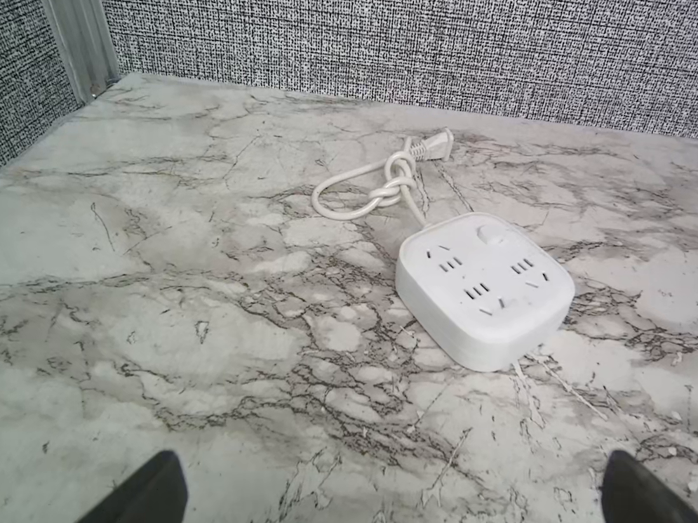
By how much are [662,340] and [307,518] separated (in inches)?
9.81

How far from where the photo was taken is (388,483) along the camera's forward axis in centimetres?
21.2

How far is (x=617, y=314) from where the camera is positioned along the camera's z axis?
0.948ft

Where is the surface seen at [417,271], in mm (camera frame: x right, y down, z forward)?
(45, 5, 268)

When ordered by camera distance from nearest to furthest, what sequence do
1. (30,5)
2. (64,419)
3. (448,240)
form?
(64,419) < (448,240) < (30,5)

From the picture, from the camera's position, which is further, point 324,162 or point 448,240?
point 324,162

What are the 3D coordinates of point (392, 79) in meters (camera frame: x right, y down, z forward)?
(0.059, -0.222, 0.536)

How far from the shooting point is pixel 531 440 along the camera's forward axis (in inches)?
8.93

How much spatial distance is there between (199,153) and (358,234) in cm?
17.9

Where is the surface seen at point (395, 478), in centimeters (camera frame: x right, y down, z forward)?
(2.4, 9.8, 21.4)

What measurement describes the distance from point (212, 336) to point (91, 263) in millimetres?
107

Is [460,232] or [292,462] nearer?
[292,462]

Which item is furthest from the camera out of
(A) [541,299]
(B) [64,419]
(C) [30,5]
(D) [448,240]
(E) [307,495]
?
(C) [30,5]

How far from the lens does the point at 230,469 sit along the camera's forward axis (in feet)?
0.71

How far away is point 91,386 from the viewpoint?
0.24 metres

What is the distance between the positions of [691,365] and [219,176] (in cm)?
38.1

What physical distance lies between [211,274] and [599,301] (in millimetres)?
276

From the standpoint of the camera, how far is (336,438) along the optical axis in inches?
8.93

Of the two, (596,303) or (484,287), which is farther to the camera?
(596,303)

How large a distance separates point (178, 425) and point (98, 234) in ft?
0.54

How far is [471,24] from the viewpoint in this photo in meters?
0.49

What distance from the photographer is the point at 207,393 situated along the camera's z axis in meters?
0.24

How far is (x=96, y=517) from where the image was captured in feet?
0.26
